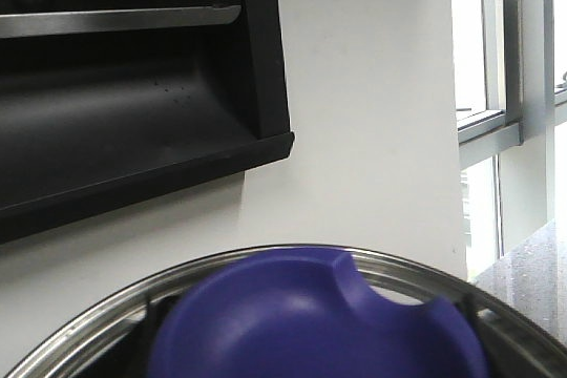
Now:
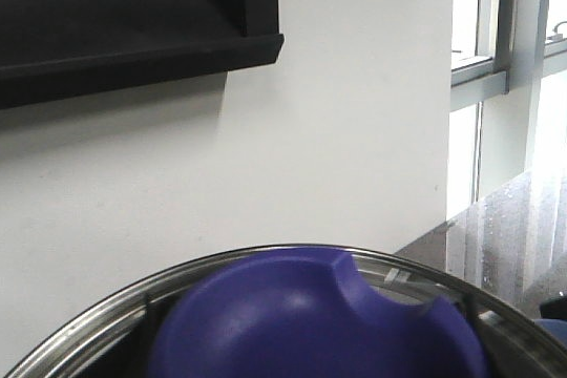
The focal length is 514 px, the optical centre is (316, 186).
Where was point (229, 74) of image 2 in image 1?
[246, 171]
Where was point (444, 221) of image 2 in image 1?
[467, 282]
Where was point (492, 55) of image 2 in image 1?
[503, 108]
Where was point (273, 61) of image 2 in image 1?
[286, 156]
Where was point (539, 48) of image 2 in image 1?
[549, 97]
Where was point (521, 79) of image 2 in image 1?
[534, 129]
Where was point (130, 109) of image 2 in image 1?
[159, 210]
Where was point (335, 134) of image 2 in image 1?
[350, 210]
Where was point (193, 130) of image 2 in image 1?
[217, 222]
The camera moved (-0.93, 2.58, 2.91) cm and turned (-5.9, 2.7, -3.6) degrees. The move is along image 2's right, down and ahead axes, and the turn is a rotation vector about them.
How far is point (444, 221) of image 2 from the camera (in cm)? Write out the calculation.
Same point in image 1: (467, 282)
Lens distortion: small
With the camera's turn undone = (467, 282) rotated by (5.9, -2.7, 3.6) degrees = (435, 236)
Disparity in y = 236 - 221 = 15 px
Pixels from centre = 236 - 186 = 50 px
Depth = (focal length · move down - pixels from centre · move ahead) / disparity = (514 · 2.58 - 50 · 2.91) / 15 = (1326.12 - 145.5) / 15 = 1180.62 / 15 = 78.7 cm
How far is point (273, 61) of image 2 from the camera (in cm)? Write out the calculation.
Same point in image 1: (286, 156)
Lens distortion: small
With the camera's turn undone = (286, 156) rotated by (5.9, -2.7, 3.6) degrees = (265, 100)
Disparity in y = 100 - 61 = 39 px
Pixels from centre = 100 - 186 = -86 px
Depth = (focal length · move down - pixels from centre · move ahead) / disparity = (514 · 2.58 - (-86) · 2.91) / 39 = (1326.12 - (-250.26)) / 39 = 1576.38 / 39 = 40.4 cm
